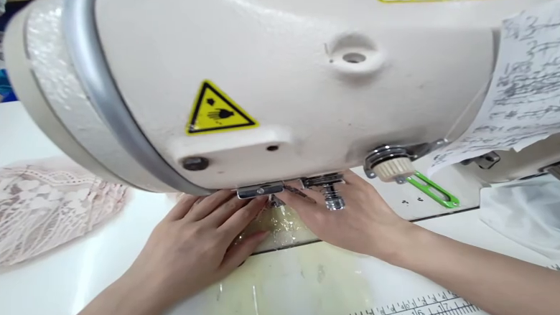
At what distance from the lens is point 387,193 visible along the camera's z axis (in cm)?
26.9

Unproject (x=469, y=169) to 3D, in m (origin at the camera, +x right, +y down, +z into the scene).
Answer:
(0.242, 0.021, 0.270)

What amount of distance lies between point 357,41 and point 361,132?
0.124 feet

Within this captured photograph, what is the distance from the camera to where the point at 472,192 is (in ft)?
0.84

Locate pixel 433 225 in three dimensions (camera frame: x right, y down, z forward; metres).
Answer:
(0.174, 0.102, 0.243)

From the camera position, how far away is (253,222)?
0.871ft

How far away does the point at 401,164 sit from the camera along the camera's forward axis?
83 millimetres

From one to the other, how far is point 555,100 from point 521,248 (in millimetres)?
251

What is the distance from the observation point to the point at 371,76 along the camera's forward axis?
0.215 feet

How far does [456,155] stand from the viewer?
12.3 cm

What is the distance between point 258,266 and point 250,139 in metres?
0.23

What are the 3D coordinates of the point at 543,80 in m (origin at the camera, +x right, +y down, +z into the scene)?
(0.092, -0.035, 0.070)

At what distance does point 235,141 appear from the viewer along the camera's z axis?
73 mm

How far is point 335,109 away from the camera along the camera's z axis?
7.2 cm

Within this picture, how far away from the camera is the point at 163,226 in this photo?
0.23 meters
